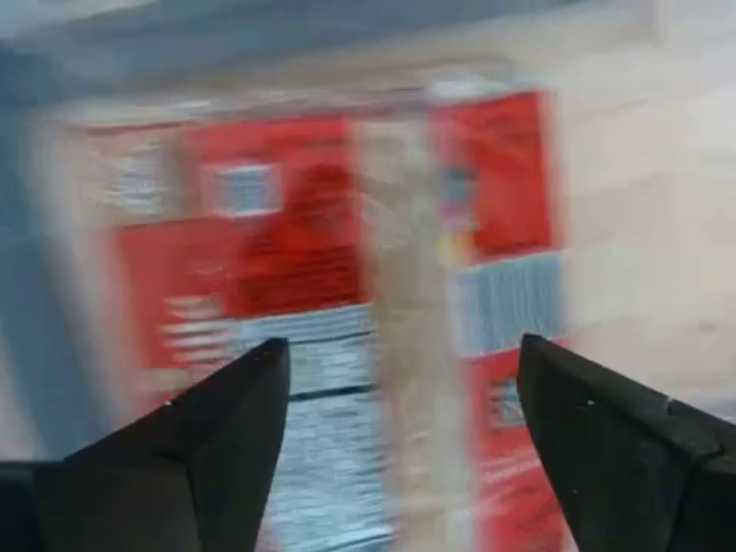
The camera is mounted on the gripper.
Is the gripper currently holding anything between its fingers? The gripper does not appear to be holding anything, as its two fingers are spread apart.
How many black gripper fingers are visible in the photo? Two black gripper fingers are visible.
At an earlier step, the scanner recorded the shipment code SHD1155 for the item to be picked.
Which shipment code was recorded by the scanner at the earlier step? SHD1155
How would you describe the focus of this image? The image is noticeably blurred, and the printed text cannot be read clearly.
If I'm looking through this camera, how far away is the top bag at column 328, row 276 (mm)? 169
